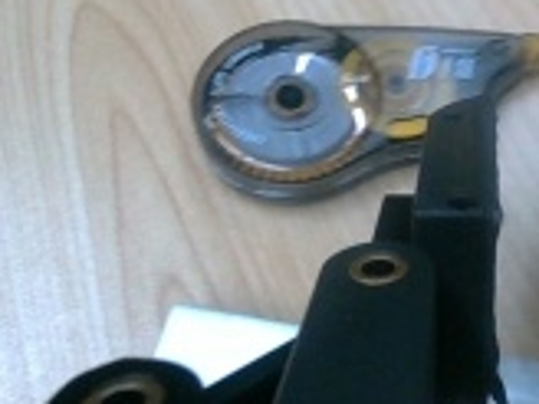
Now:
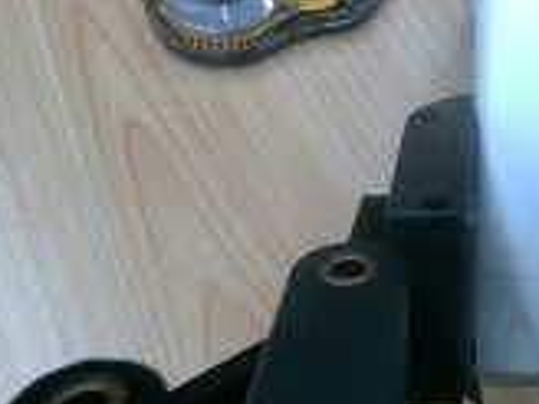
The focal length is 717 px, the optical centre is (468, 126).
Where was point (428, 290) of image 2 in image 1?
on the gripper
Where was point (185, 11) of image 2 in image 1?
[245, 136]
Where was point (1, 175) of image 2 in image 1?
[2, 350]
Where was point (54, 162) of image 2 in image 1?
[68, 334]
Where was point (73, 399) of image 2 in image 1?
on the gripper
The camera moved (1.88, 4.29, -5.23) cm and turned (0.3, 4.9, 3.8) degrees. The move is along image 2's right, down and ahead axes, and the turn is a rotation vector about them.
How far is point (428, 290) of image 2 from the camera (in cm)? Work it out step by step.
Match in image 1: it moves with the camera, so can't triangulate
Depth by eye ~ 7.6 cm
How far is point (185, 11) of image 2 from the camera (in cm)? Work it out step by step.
Match in image 1: (245, 136)
Lens distortion: small
With the camera's turn undone = (245, 136) rotated by (-0.3, -4.9, -3.8) degrees = (177, 157)
Disparity in y = 157 - 11 = 146 px
Pixels from centre = 157 - 126 = 31 px
Depth = (focal length * move down - pixels from centre * move ahead) / disparity = (717 * 4.29 - 31 * (-5.23)) / 146 = (3075.93 - (-162.13)) / 146 = 3238.06 / 146 = 22.2 cm
